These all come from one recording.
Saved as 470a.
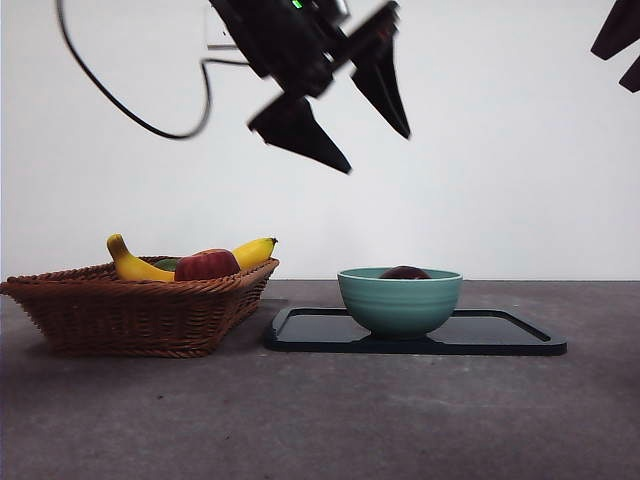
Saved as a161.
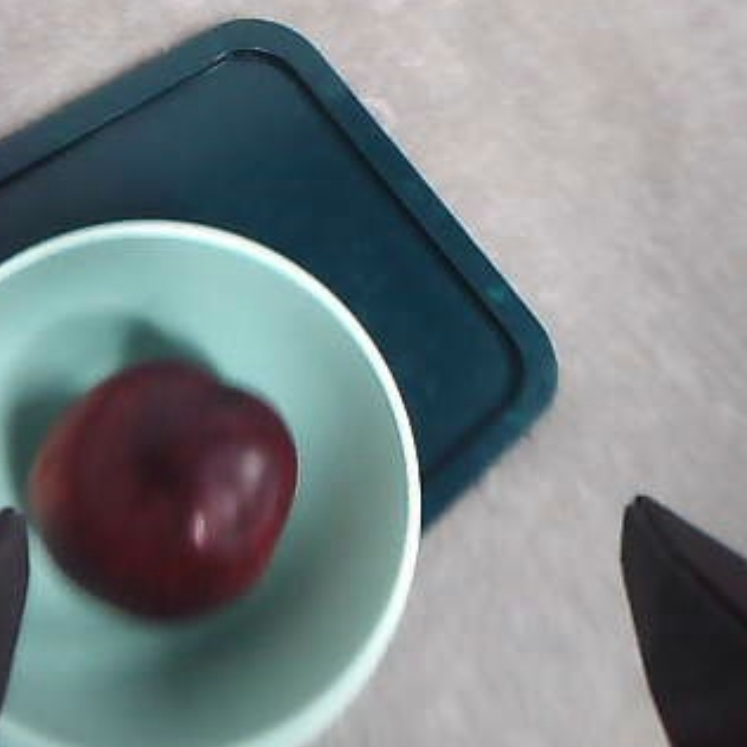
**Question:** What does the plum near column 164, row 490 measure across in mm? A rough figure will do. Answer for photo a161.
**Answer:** Around 60 millimeters

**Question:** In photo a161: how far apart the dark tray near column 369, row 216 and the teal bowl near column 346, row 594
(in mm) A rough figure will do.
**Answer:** Around 132 millimeters

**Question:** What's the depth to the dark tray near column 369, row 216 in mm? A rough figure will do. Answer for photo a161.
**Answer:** Around 347 millimeters

